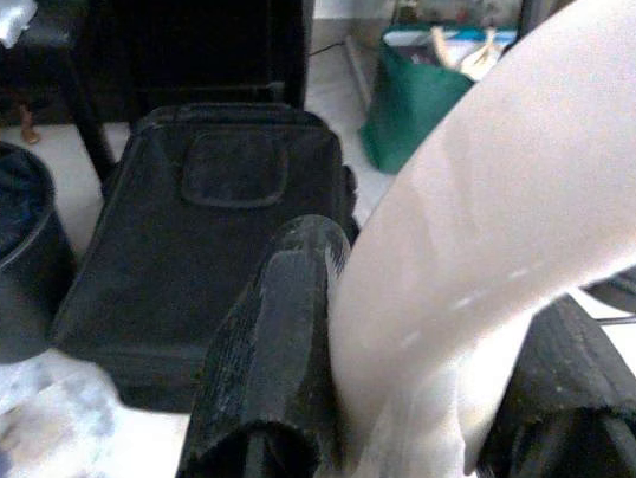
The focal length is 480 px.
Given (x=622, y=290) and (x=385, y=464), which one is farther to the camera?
(x=622, y=290)

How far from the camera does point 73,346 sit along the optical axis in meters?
0.567

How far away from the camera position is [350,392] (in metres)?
0.061

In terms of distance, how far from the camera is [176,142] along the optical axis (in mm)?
825

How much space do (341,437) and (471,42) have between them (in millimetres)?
1091

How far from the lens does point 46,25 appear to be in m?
0.589

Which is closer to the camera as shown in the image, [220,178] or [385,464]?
[385,464]

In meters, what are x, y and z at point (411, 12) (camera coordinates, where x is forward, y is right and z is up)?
(1.083, 0.215, 0.517)

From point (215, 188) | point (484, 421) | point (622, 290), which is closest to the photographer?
point (484, 421)

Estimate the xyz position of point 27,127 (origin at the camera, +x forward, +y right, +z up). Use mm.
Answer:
(1048, -650, 250)

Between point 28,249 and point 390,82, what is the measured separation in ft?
2.336

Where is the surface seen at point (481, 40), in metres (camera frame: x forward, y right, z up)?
(1.023, 0.351, 0.425)

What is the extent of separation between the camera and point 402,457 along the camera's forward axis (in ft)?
0.202

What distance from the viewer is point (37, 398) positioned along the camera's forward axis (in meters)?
0.779

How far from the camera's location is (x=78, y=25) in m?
0.620

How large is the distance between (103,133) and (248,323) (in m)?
0.816

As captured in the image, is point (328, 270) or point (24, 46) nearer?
point (328, 270)

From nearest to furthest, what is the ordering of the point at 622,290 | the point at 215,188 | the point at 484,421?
1. the point at 484,421
2. the point at 622,290
3. the point at 215,188

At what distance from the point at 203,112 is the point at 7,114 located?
53.4 cm

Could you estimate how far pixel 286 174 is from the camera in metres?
0.787

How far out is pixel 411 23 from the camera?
1.090 meters

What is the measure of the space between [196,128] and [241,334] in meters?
0.835

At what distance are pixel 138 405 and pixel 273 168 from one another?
1.420 ft
